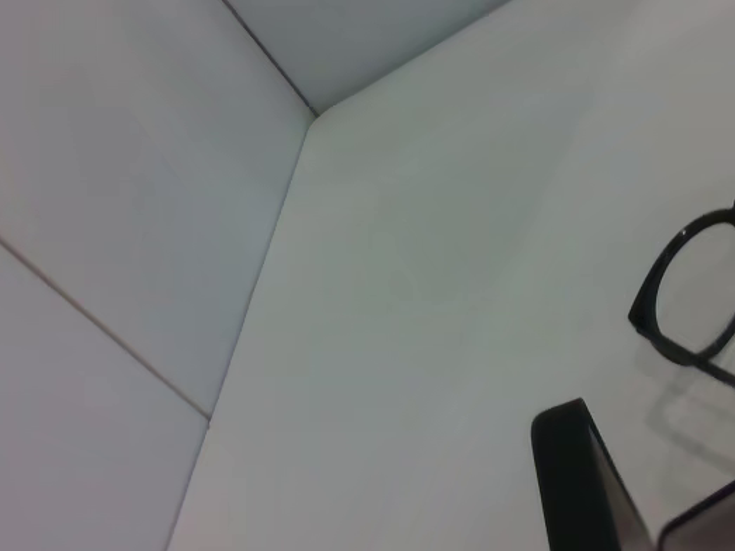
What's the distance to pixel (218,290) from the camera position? 61 centimetres
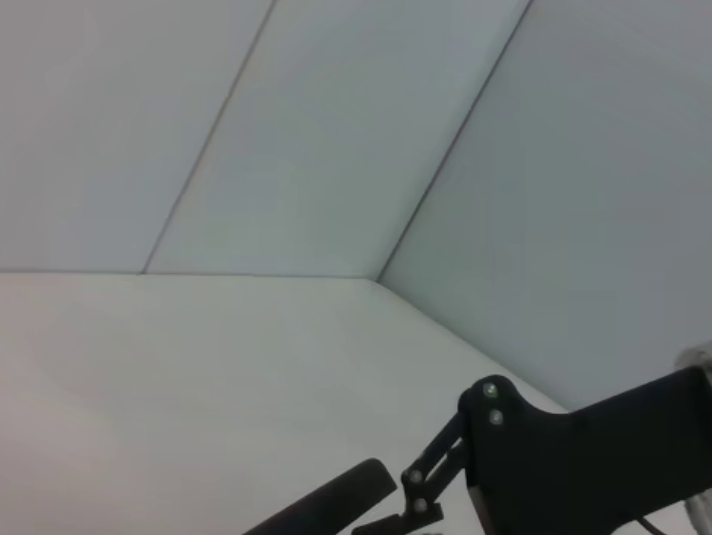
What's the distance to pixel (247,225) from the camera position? 75 centimetres
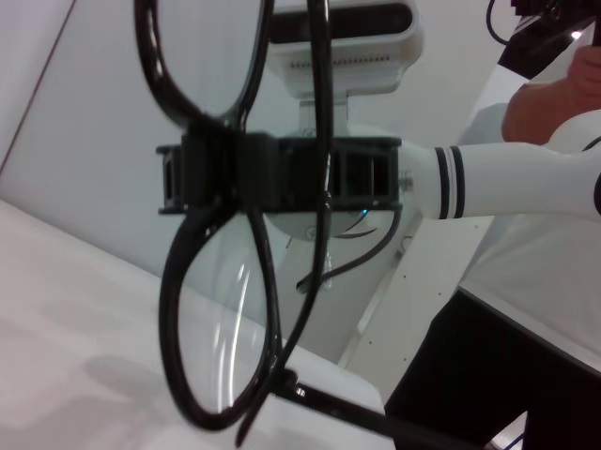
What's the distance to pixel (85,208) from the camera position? 79 centimetres
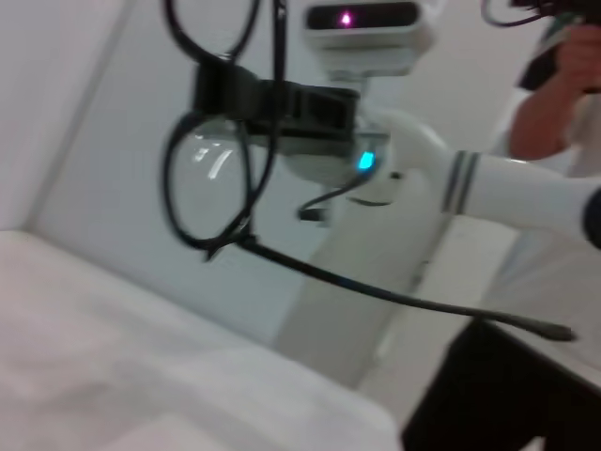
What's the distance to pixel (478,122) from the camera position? 86 centimetres
